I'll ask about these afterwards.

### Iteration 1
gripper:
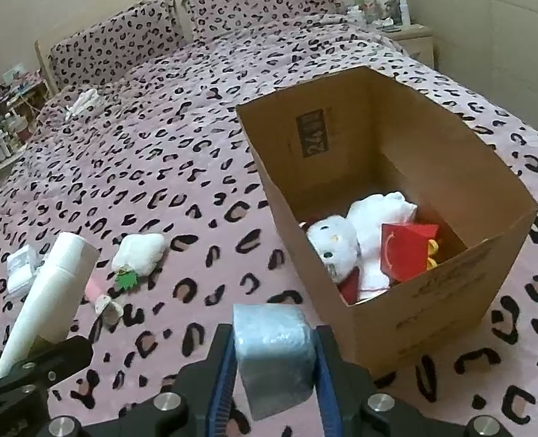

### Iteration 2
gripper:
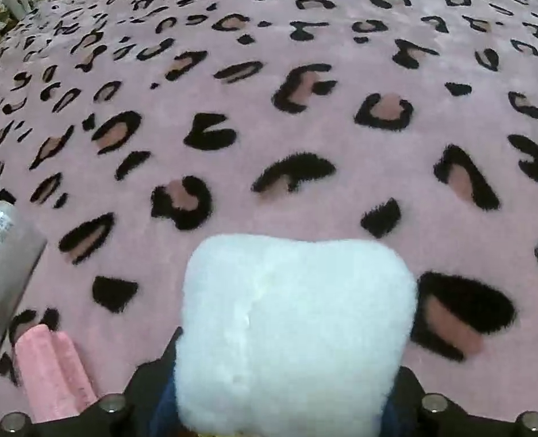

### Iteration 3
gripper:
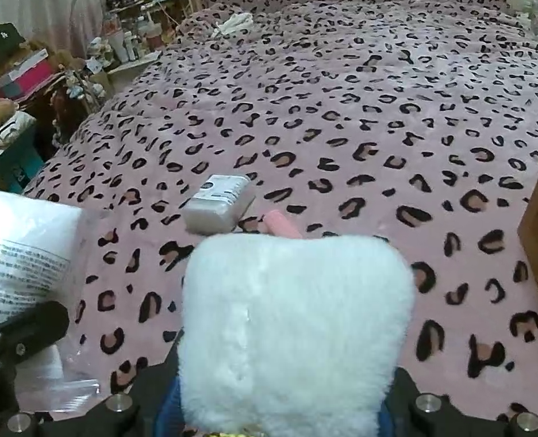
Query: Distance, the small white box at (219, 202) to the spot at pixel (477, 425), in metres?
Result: 0.365
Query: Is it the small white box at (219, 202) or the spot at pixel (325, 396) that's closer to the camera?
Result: spot at pixel (325, 396)
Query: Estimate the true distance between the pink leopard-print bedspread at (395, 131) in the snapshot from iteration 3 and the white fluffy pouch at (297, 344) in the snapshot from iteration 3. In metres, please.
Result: 0.490
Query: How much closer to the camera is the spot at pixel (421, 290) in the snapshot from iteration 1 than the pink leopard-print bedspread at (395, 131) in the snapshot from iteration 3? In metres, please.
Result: 0.322
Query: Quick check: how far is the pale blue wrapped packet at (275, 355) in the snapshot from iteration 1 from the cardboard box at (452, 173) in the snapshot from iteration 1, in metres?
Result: 0.245
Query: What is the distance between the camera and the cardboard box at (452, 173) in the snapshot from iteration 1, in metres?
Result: 0.267
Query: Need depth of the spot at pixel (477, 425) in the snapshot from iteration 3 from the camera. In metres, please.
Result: 0.062
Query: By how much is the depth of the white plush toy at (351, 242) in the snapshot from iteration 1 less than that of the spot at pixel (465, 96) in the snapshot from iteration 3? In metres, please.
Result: 0.233
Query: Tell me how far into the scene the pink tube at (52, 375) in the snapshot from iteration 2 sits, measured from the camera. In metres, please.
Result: 0.094
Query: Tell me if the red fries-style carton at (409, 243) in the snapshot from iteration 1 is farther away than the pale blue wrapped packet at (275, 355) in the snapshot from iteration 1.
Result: yep
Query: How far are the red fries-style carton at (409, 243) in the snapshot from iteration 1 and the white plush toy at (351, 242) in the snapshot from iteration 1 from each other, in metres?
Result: 0.057
